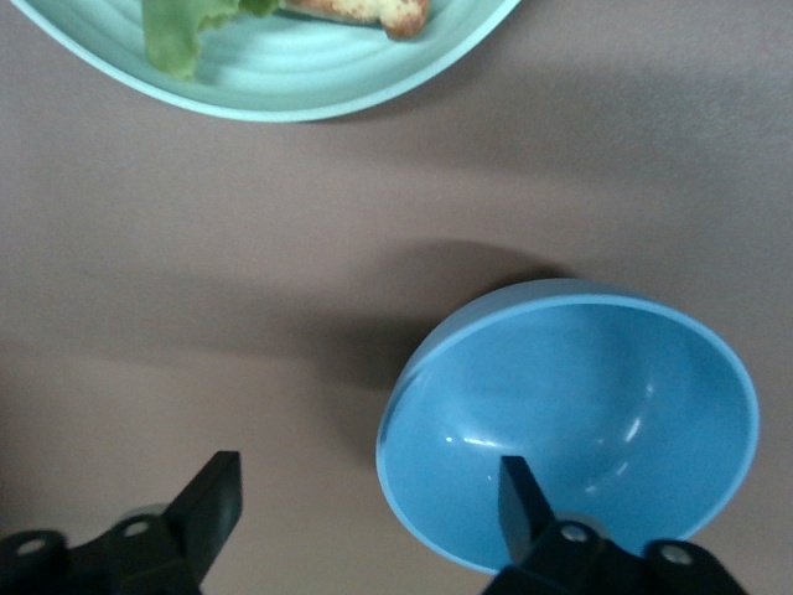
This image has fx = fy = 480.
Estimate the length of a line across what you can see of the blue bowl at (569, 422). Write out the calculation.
True size: about 13.0 cm
Opposite edges: (375, 447), (754, 393)
Size in pixels = sqrt((754 - 375)^2 + (447 - 393)^2) = 383 px
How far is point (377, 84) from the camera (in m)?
0.150
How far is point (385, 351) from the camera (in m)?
0.222
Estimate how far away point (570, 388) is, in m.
0.222
